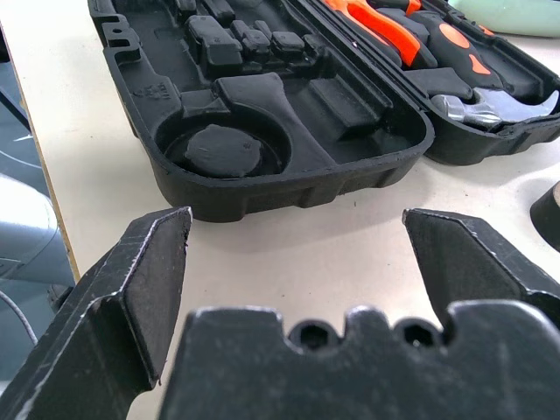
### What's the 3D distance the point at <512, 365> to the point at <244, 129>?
Around 146 mm.

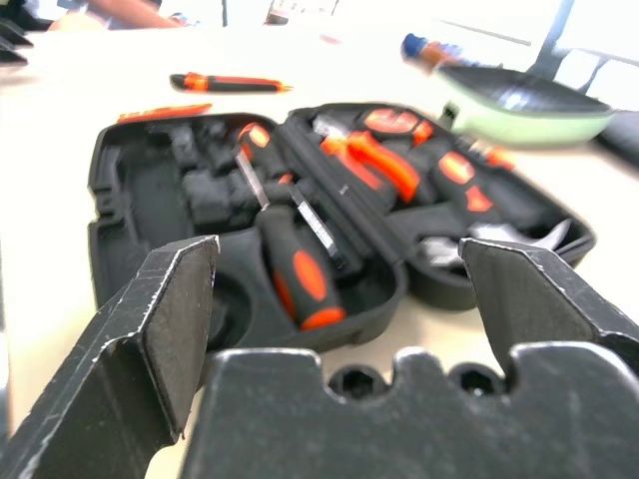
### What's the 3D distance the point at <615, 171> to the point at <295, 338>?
Around 412 mm.

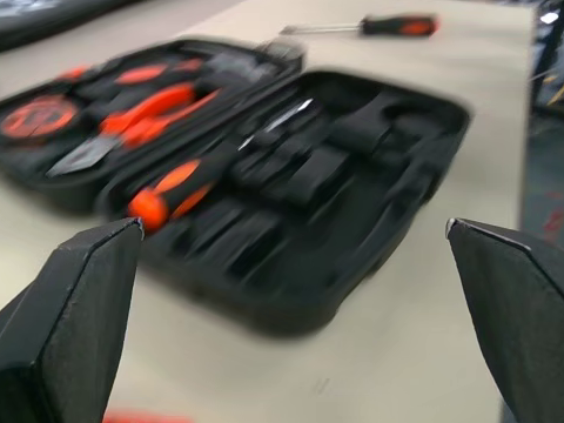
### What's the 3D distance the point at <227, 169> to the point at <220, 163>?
Around 5 mm.

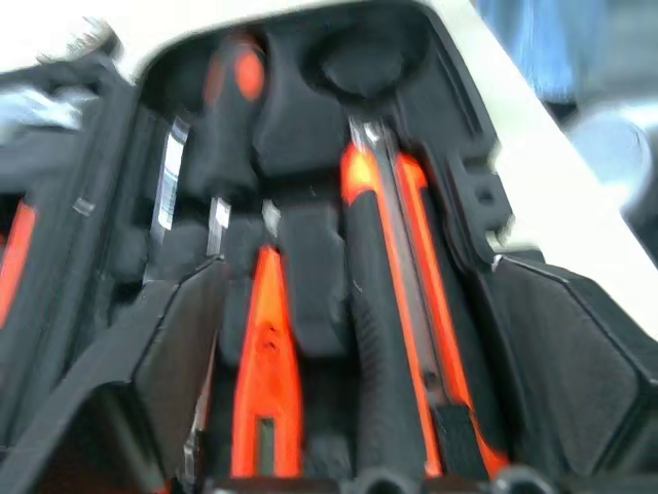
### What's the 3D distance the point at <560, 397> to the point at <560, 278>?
Around 21 mm.

